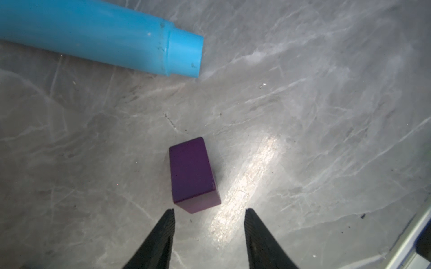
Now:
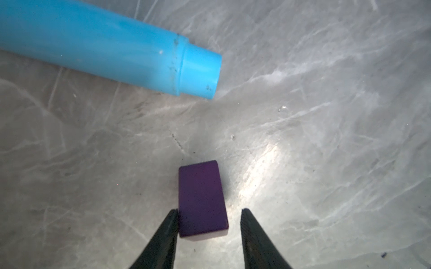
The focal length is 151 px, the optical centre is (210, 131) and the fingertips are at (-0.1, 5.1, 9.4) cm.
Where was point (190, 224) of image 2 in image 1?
[182, 192]
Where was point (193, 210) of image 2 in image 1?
[184, 181]
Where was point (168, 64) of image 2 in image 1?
[156, 45]
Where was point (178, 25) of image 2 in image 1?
[165, 14]
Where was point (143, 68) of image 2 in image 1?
[134, 50]
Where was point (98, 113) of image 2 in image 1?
[96, 98]
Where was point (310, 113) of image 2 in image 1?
[289, 88]
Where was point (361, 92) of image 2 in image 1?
[333, 67]
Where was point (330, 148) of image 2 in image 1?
[308, 120]
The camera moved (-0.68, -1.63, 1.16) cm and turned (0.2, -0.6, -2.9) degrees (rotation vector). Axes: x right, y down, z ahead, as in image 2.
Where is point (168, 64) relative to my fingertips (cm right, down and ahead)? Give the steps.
In image 1: (156, 45)
Lens distortion: small, but non-square pixels can throw off triangulation
Depth ≈ 7.5 cm
Right of the camera ≈ -2.1 cm
Down from the camera ≈ -3.1 cm
Offset = (right, down, depth) - fingertips = (-2.1, -3.1, 7.5) - (-0.1, 5.1, 9.4) = (-2.0, -8.2, -1.9) cm
If I closed now, would that point be between the fingertips? no
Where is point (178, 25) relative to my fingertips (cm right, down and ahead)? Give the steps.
In image 1: (165, 14)
Lens distortion: small, but non-square pixels can throw off triangulation
Depth ≈ 10.1 cm
Right of the camera ≈ -2.1 cm
Down from the camera ≈ -6.7 cm
Offset = (right, down, depth) - fingertips = (-2.1, -6.7, 10.1) - (-0.1, 5.1, 9.4) = (-2.0, -11.8, 0.7) cm
If I closed now, would that point be between the fingertips? no
